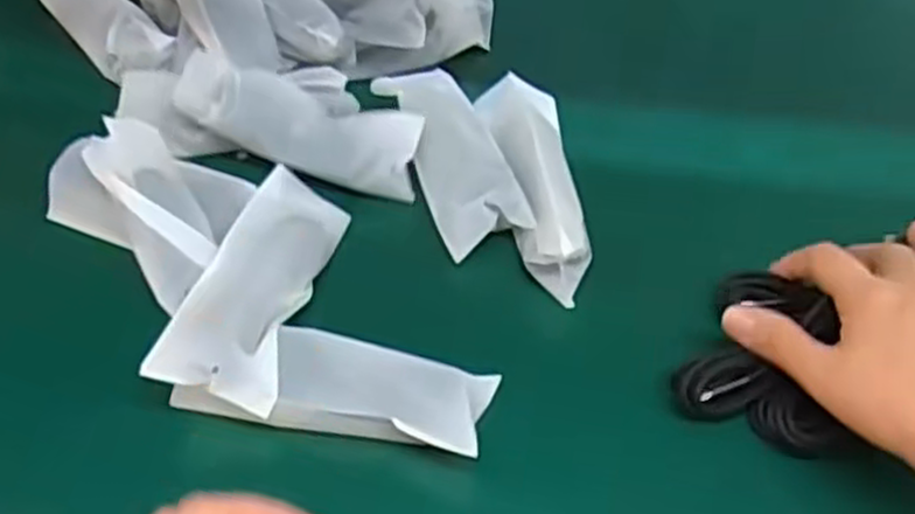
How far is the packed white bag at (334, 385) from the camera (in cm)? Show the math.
Endpoints: (172, 389), (478, 447)
Actual span ≈ 15.1 cm
Span in the image = √((478 - 172)² + (447 - 389)²) = 311 px
Focal length ≈ 880 px
Distance from the camera = focal length · actual span / span in the image = 880 · 15.1 / 311 = 42.7 cm
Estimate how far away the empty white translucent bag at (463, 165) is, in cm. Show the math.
Endpoints: (379, 78), (465, 258)
Actual span ≈ 12.0 cm
Span in the image = √((465 - 379)² + (258 - 78)²) = 199 px
Distance from the camera = focal length · actual span / span in the image = 880 · 12.0 / 199 = 53.1 cm
